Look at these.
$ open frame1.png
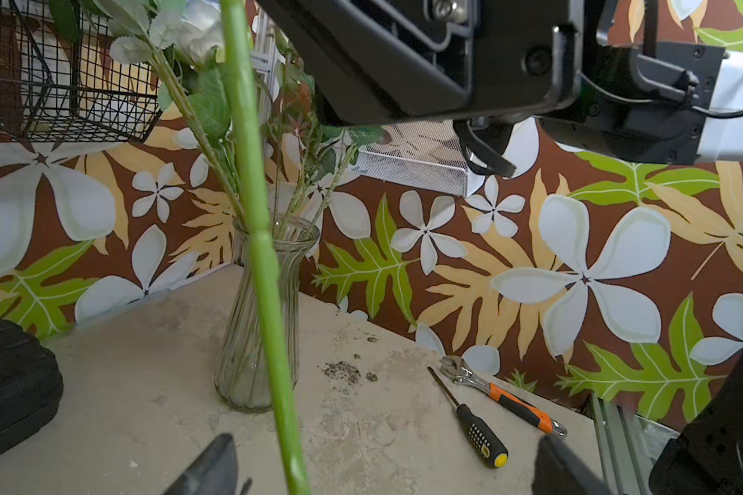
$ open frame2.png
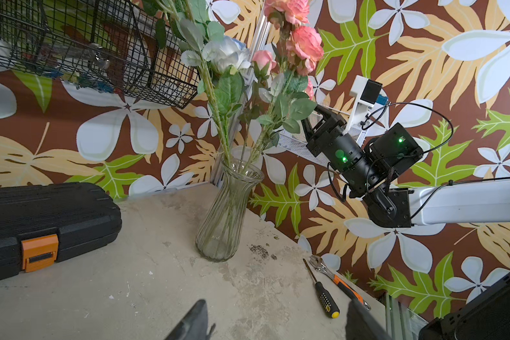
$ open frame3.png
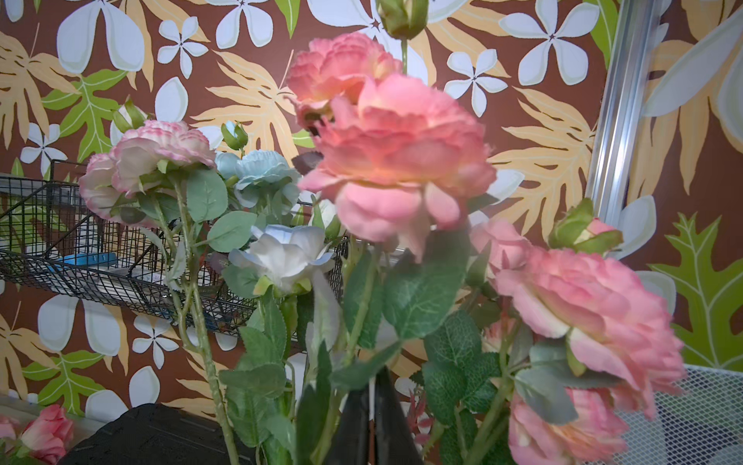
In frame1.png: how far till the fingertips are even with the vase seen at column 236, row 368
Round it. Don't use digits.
twelve inches
